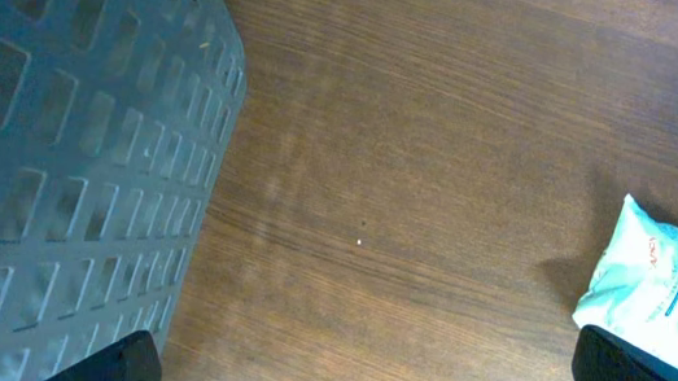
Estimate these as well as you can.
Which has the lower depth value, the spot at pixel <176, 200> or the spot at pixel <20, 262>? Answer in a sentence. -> Comparing how far the spot at pixel <176, 200> and the spot at pixel <20, 262> are from the camera, the nearer is the spot at pixel <20, 262>.
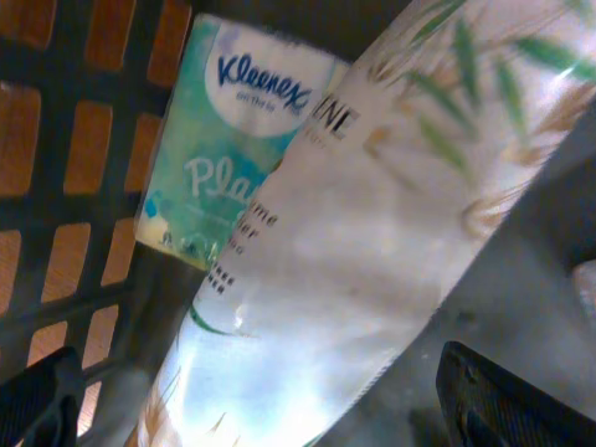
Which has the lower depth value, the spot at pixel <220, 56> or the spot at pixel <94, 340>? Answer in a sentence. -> Comparing how far the spot at pixel <220, 56> and the spot at pixel <94, 340> are from the camera, the nearer is the spot at pixel <220, 56>.
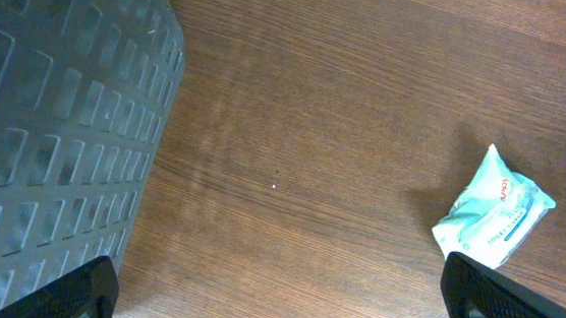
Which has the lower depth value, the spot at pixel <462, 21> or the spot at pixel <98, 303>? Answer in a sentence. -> Comparing how far the spot at pixel <462, 21> and the spot at pixel <98, 303> are from the camera, the nearer is the spot at pixel <98, 303>.
